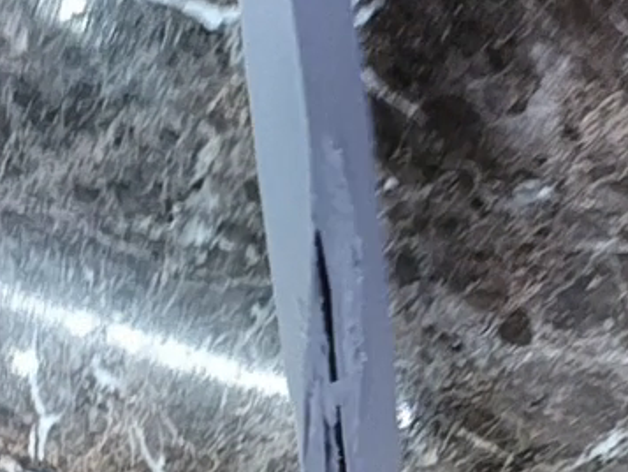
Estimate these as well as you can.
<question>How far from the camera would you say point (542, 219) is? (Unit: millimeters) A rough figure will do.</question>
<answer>224</answer>
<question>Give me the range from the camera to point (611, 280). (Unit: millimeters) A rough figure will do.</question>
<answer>227</answer>
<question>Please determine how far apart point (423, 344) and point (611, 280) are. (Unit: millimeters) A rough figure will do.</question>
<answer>82</answer>
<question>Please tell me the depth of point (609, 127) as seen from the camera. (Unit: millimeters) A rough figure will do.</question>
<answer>214</answer>
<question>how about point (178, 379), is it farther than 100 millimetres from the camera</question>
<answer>Yes.</answer>
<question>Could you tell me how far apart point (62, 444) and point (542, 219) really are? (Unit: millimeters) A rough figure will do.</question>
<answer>237</answer>
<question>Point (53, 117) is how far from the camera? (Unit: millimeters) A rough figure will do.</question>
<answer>228</answer>
